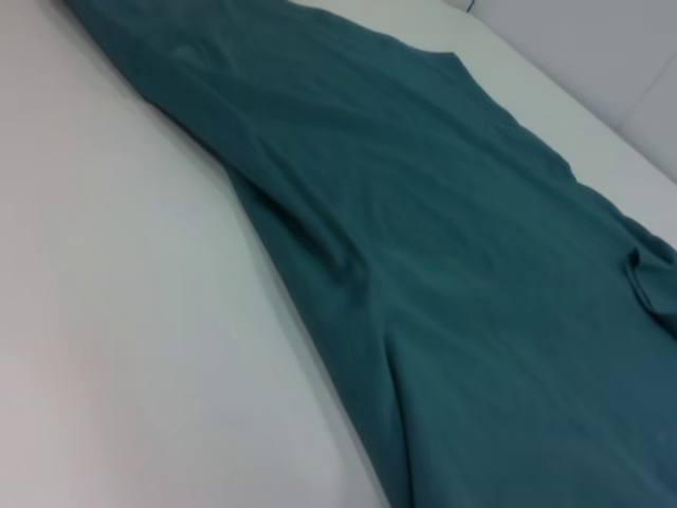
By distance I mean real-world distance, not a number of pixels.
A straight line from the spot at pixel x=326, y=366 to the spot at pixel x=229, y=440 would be 6 centimetres long.
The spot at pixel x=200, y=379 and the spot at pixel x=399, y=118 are 39 centimetres apart.
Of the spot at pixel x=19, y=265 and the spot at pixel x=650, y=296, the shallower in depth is the spot at pixel x=19, y=265.
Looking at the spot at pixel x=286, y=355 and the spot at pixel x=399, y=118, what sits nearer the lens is the spot at pixel x=286, y=355.
